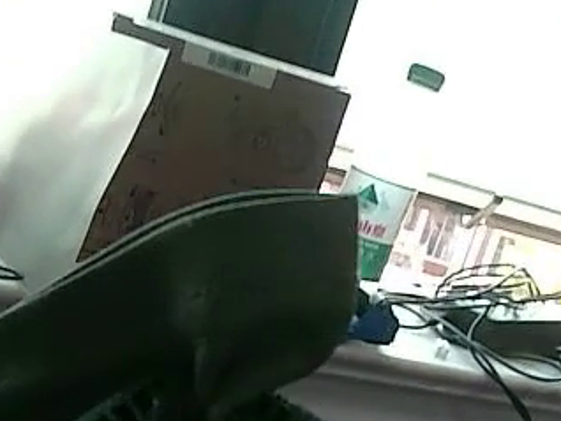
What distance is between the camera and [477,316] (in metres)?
0.706

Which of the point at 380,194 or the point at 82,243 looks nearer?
the point at 82,243

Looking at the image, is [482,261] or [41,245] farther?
[482,261]

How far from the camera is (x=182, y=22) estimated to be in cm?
75.9

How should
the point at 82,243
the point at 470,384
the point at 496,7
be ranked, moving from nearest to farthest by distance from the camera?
the point at 82,243, the point at 470,384, the point at 496,7

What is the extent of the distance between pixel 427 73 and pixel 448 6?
0.324 meters

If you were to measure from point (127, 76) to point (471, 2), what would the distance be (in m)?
0.546

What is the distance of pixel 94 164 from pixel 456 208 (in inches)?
26.66

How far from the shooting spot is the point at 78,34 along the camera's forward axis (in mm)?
622

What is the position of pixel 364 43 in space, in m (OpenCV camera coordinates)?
(0.097, -0.194, 0.948)

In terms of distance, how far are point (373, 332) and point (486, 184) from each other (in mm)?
535

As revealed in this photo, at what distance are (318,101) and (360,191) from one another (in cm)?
10.7

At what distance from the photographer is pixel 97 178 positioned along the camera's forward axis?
1.739 feet

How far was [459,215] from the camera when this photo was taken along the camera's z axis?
1.115 meters

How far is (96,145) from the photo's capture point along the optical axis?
0.548 meters

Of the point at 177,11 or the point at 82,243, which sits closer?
the point at 82,243

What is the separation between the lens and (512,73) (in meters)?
1.030

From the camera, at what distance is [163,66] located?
53.2 cm

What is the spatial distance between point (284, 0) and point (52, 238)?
14.33 inches

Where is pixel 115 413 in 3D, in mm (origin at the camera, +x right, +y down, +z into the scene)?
(-24, 30, 116)

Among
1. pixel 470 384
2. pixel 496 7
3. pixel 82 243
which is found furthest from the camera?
pixel 496 7

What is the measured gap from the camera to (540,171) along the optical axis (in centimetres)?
111.9

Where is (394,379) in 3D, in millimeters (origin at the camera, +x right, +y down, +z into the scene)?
(88, 132, 622)
